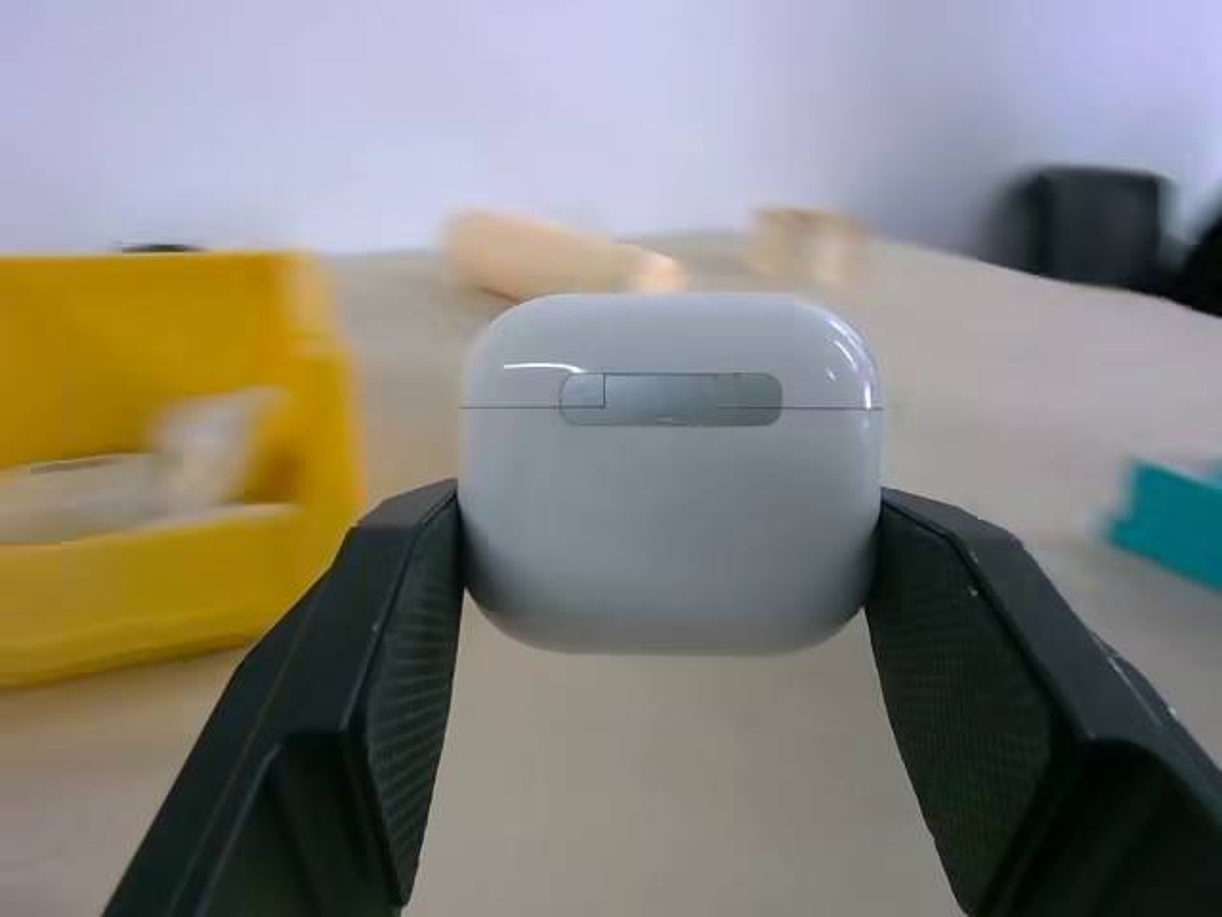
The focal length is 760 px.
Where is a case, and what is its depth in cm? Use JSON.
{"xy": [671, 469], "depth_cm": 8.8}
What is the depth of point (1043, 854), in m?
0.06
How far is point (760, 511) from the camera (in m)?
0.09
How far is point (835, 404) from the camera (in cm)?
8.8
